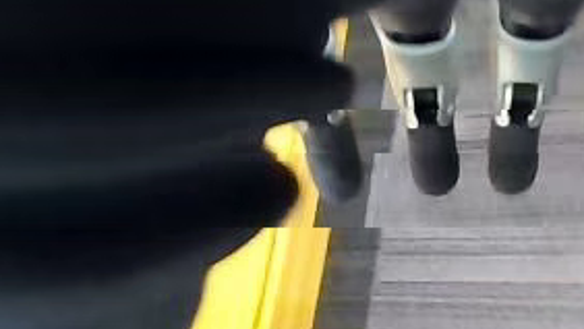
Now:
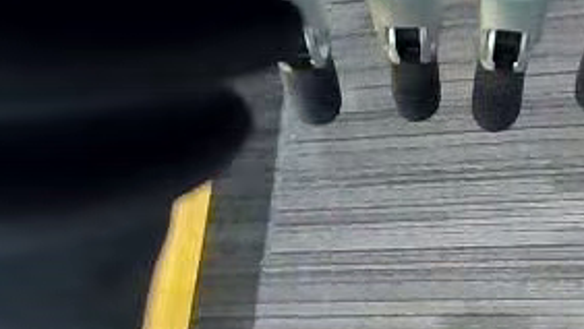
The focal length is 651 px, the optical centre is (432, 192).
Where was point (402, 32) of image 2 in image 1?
moved
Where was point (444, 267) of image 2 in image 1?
[551, 306]
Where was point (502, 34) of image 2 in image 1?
moved
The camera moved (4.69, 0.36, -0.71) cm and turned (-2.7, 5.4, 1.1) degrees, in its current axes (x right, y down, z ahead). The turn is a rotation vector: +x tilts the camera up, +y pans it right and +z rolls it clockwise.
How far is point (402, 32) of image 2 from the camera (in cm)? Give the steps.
Match in image 1: it moved, so can't triangulate
Estimated depth ≈ 20.2 cm
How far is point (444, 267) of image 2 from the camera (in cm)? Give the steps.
Match in image 1: (551, 306)
Lens distortion: small
Without the rotation = (551, 306) rotated by (2.7, -5.4, -1.1) degrees = (490, 272)
Disparity in x = 490 - 444 = 46 px
Pixels from centre = 490 - 432 = 58 px
Depth = (focal length × move right - pixels from centre × move ahead) / disparity = (651 × 4.69 - 58 × (-0.71)) / 46 = (3053.19 - (-41.18)) / 46 = 3094.37 / 46 = 67.3 cm
